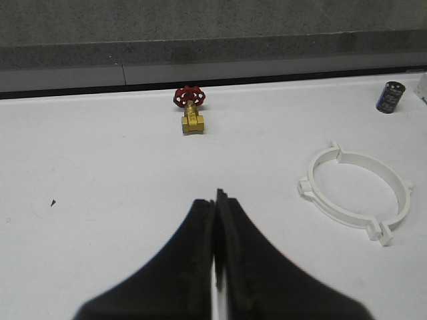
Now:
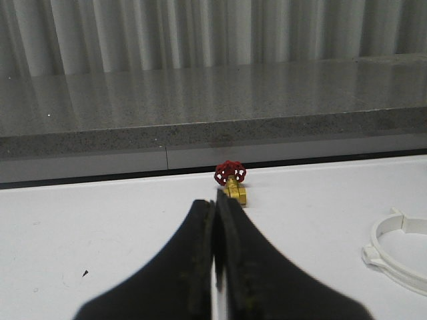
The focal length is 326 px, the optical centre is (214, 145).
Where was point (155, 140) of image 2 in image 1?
[110, 57]
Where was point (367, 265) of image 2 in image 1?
[301, 195]
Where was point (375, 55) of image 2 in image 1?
out of view
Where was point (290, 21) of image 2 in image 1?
out of view
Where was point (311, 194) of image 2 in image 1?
[264, 120]
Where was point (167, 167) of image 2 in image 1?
[125, 82]
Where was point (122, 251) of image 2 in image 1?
[86, 180]
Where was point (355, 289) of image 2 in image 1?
[287, 217]
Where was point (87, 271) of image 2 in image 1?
[54, 201]
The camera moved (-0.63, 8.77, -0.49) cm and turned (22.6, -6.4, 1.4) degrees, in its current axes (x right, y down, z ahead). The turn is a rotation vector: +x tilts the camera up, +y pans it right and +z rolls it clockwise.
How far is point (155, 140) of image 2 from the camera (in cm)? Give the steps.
Match in image 1: (110, 57)
Lens distortion: small
Without the rotation = (110, 57) rotated by (-22.6, 6.4, -1.4) degrees = (151, 191)
Shift in y = 191 - 140 = 51 px
Pixels from centre = 191 - 145 = 46 px
Depth = (focal length · move down - pixels from centre · move ahead) / shift = (326 · 8.77 - 46 · (-0.49)) / 51 = (2859.02 - (-22.54)) / 51 = 2881.56 / 51 = 56.5 cm
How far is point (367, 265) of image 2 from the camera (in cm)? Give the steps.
Match in image 1: (301, 195)
Lens distortion: small
Without the rotation = (301, 195) rotated by (-22.6, 6.4, -1.4) degrees = (363, 346)
Shift in y = 346 - 265 = 81 px
Pixels from centre = 346 - 145 = 201 px
Depth = (focal length · move down - pixels from centre · move ahead) / shift = (326 · 8.77 - 201 · (-0.49)) / 81 = (2859.02 - (-98.49)) / 81 = 2957.51 / 81 = 36.5 cm
